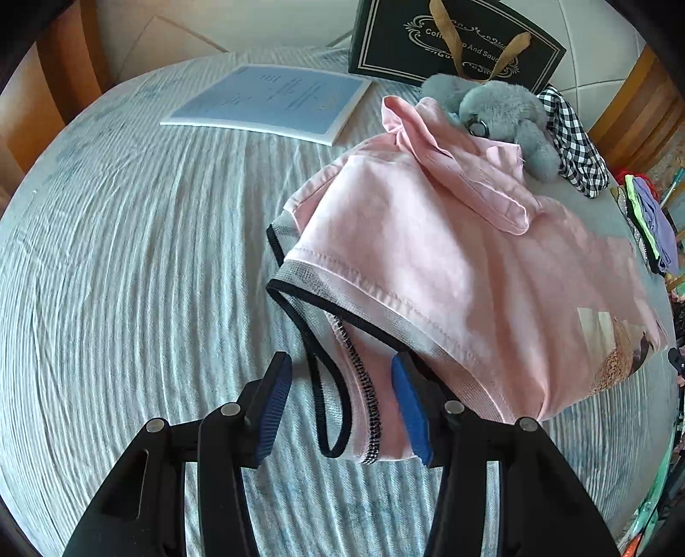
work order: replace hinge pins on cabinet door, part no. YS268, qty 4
Work out whether the pale blue striped bedcover @ (x=129, y=256) or the blue booklet @ (x=274, y=98) is the more distant one.
The blue booklet.
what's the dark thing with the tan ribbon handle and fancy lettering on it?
it's a dark gift or shopping bag with a decorative printed label.
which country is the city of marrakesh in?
morocco
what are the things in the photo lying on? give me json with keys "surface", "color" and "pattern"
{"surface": "fabric cover", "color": "pale blue", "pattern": "striped"}
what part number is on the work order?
YS268
how much further is the grey plush toy @ (x=500, y=116) than the pink T-shirt @ (x=428, y=265) from the cam
2.9 in.
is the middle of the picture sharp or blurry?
fairly sharp
